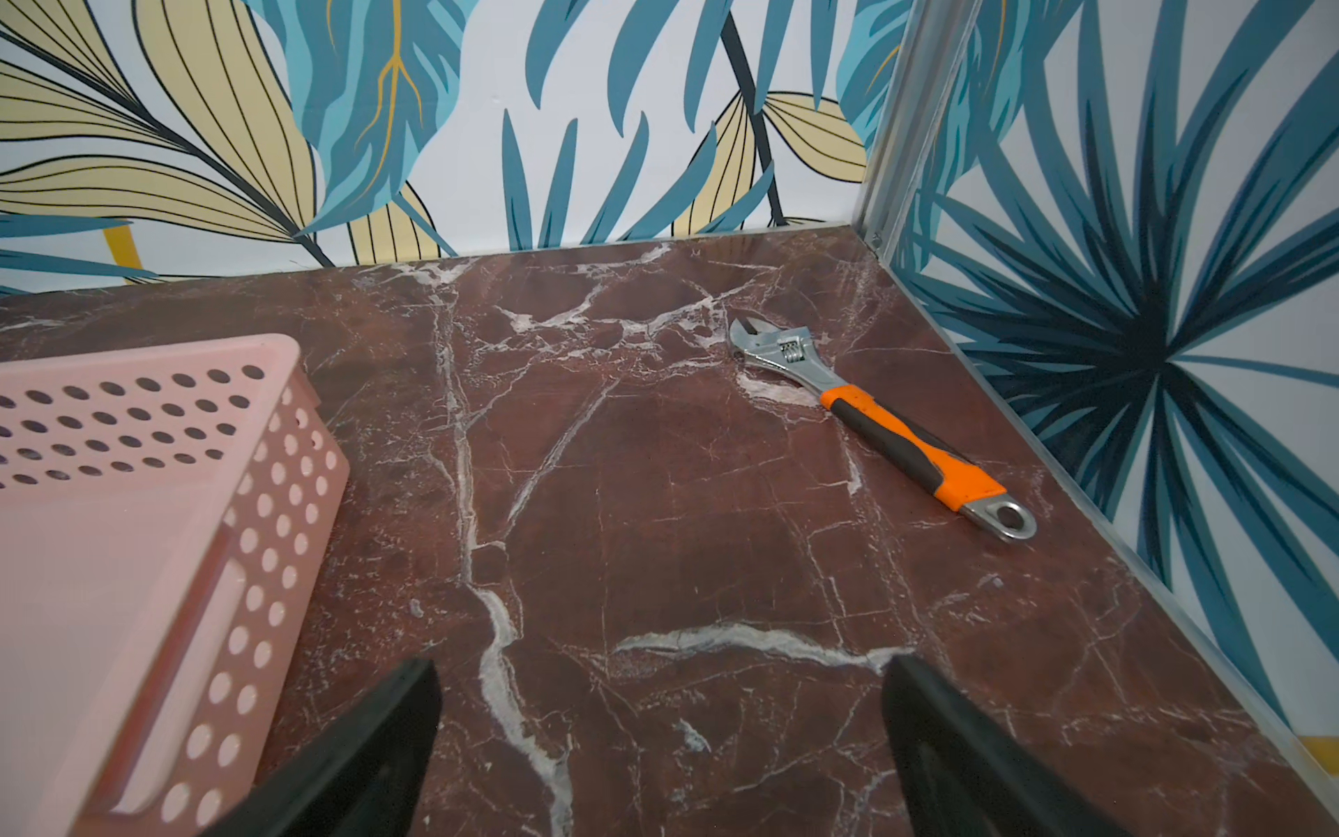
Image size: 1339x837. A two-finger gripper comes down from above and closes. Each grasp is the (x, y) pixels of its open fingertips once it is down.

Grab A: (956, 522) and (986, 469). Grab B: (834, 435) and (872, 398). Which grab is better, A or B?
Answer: B

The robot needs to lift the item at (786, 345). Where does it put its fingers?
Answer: [[825, 444], [881, 391]]

